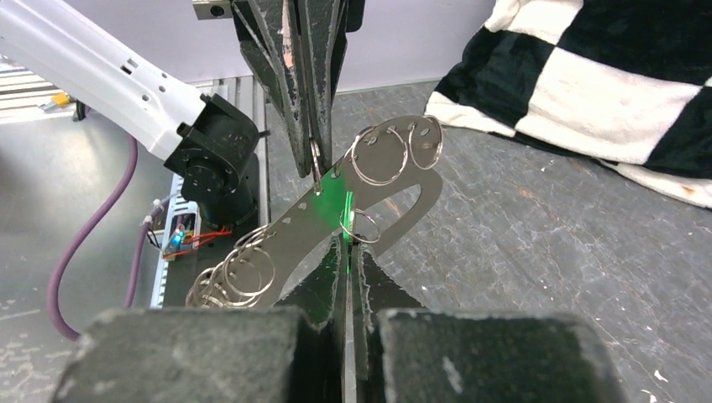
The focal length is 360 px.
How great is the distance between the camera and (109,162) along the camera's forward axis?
51.8 cm

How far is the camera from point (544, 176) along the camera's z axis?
493 mm

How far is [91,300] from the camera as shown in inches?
15.24

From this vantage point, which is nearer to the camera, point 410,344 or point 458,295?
point 410,344

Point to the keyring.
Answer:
(377, 228)

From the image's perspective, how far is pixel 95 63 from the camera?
0.966 ft

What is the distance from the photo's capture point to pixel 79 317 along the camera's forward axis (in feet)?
1.229

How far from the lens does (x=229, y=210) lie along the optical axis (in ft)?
1.356

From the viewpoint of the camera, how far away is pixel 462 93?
0.579 meters

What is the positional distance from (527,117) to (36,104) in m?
0.792

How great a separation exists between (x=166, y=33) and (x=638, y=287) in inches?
29.05

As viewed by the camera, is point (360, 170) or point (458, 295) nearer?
point (360, 170)

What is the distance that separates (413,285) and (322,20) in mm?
320

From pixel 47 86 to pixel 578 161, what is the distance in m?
0.885

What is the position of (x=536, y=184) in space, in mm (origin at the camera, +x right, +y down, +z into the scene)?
(245, -25, 485)

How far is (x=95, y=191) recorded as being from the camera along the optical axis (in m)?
0.484

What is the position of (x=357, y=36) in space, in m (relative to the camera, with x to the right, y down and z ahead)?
(0.005, -0.294, 0.641)

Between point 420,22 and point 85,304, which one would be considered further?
point 420,22
